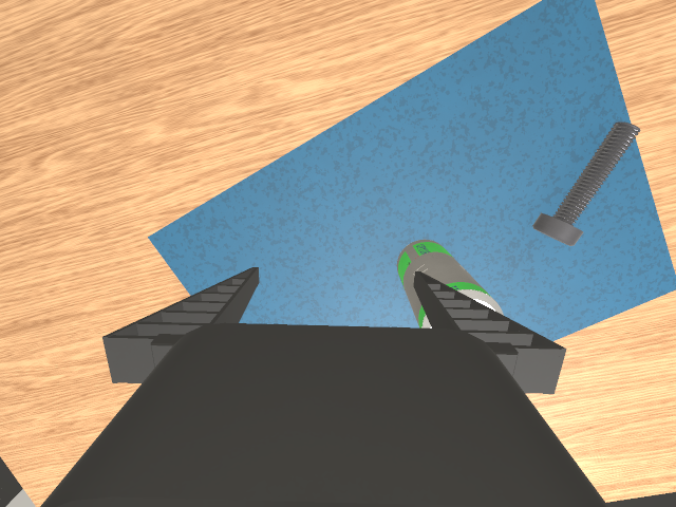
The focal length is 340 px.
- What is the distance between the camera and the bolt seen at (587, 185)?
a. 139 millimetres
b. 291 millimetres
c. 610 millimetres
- b
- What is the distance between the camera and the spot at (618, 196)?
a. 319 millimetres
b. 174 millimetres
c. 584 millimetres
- a
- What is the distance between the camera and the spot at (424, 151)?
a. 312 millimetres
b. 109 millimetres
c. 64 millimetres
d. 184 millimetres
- a
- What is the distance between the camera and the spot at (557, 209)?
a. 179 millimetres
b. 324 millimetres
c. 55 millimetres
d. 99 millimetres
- b
